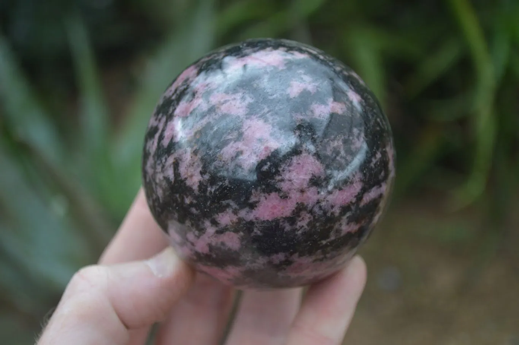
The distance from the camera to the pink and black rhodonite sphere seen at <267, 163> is 7.0 inches.
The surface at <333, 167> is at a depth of 7.1 inches.
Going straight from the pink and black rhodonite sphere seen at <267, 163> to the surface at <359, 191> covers 1.0 inches.
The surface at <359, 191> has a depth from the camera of 7.3 inches.
